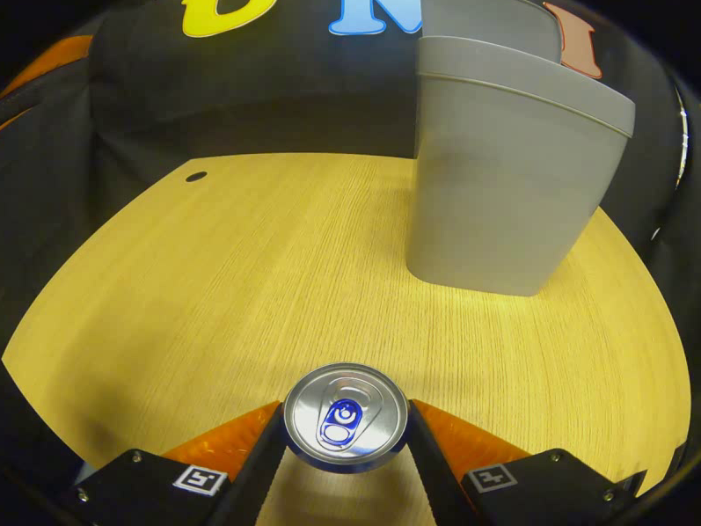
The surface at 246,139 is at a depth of 23.0 in.
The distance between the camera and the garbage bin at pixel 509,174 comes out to 7.4 in.
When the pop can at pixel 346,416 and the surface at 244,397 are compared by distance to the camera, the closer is the pop can at pixel 346,416.
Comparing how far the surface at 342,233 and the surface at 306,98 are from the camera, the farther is the surface at 306,98.
